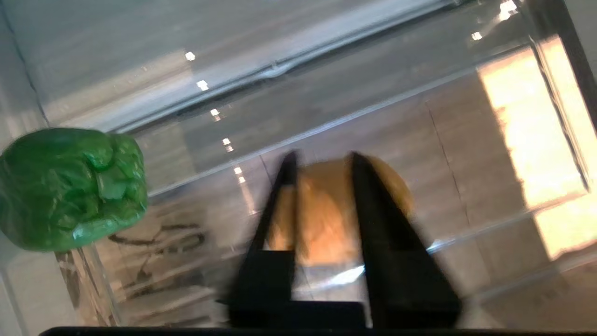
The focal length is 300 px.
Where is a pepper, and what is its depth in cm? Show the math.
Location: (70, 186)
Opposite edges: (73, 128), (73, 248)
Apparent span = 248 - 128 = 120 px
True span ≈ 6.9 cm
Depth = focal length * true span / apparent span = 300 * 6.9 / 120 = 17.2 cm
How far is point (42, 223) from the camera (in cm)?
15.9
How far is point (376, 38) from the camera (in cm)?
27.7
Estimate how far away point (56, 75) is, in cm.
23.5
